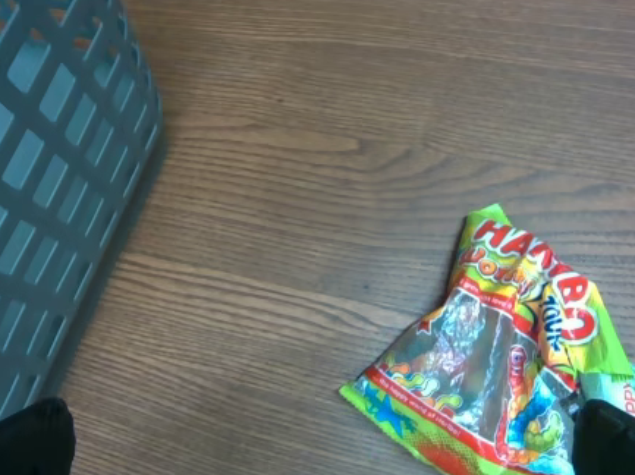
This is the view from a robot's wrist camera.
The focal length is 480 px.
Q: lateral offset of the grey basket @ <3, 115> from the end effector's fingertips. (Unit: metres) Best guess: 0.132 meters to the left.
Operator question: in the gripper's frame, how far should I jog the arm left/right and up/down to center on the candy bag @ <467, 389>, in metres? Move 0.084 meters to the right and 0.111 meters down.
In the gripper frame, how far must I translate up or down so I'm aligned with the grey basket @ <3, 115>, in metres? You need 0.039 meters up.
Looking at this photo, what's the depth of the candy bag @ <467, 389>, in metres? Around 0.267 meters.
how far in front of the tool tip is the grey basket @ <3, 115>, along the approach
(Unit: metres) Something like 0.133 meters.
